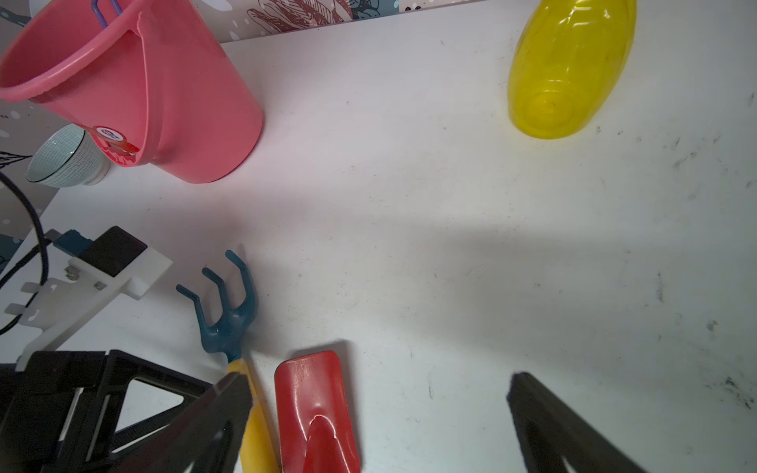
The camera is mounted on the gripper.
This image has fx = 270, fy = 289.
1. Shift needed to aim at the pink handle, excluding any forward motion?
The move is 0.203 m to the left and 0.132 m up.
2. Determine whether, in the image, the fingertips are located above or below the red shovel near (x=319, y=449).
The fingertips appear above the red shovel near (x=319, y=449) in the image.
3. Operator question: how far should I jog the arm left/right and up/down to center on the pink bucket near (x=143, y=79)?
Move 0.224 m to the left and 0.097 m up.
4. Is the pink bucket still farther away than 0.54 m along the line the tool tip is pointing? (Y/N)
N
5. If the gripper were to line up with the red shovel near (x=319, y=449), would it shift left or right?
The answer is left.
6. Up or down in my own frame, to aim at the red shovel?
Move the hand down.
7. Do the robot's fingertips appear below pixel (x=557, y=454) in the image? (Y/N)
N.
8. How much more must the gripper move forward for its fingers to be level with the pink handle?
About 0.212 m.
